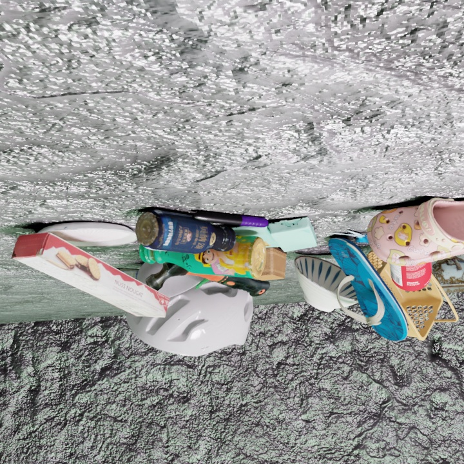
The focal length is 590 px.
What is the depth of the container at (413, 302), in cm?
121.3
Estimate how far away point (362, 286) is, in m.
1.129
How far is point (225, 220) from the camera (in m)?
0.864
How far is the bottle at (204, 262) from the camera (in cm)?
97.0
